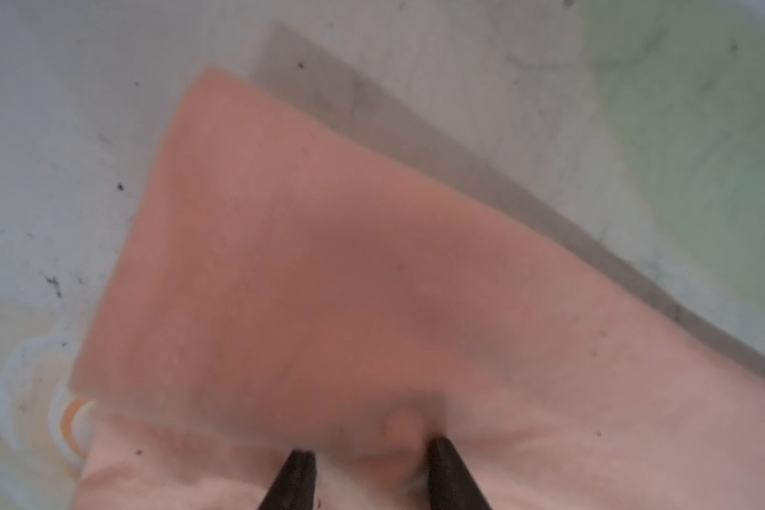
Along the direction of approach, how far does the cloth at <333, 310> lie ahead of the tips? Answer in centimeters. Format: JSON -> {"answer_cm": 1.0}
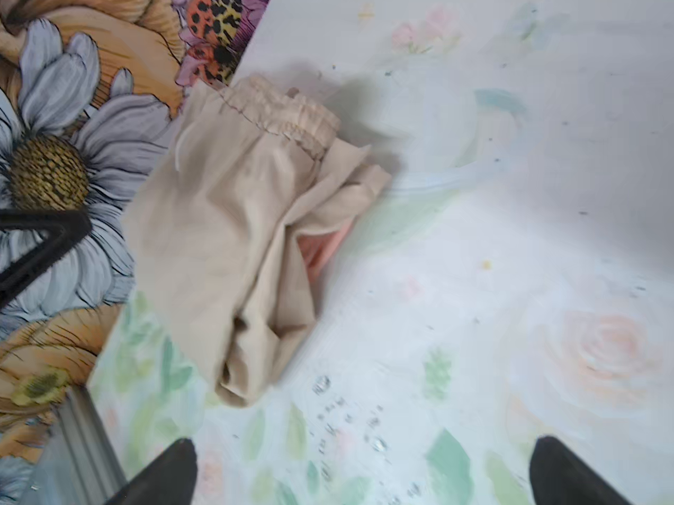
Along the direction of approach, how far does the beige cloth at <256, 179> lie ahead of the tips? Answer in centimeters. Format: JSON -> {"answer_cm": 23.8}
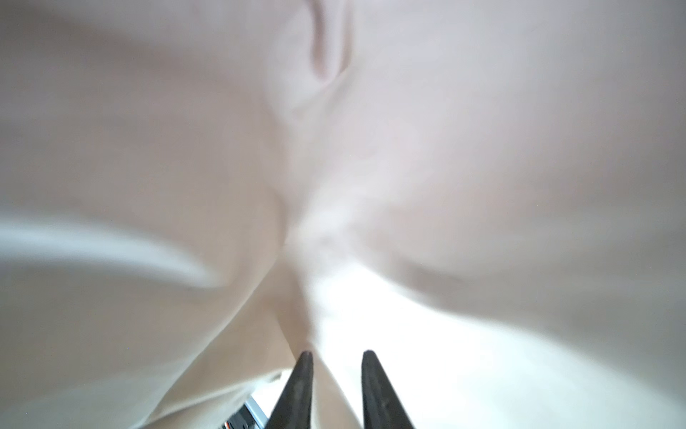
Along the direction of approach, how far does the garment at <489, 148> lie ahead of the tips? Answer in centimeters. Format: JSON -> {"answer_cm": 3.5}
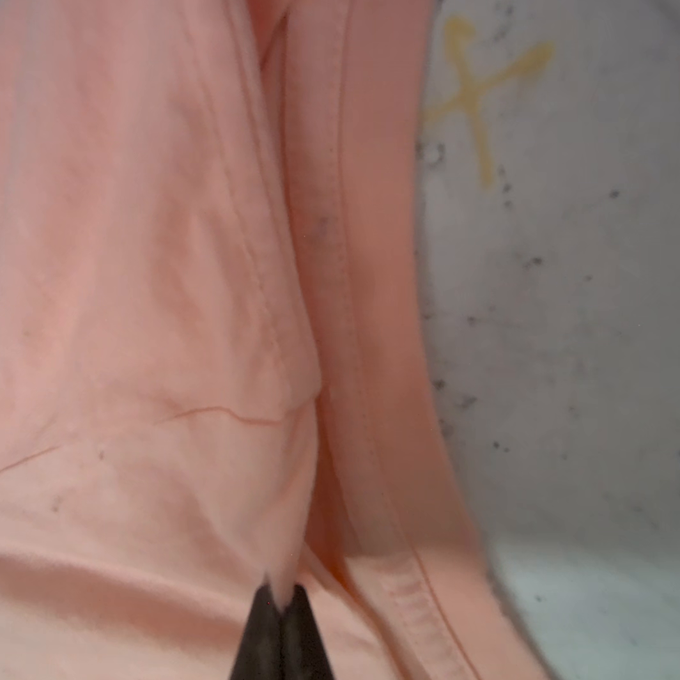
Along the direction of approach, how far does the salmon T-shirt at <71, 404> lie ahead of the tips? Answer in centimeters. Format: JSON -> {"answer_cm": 2.4}
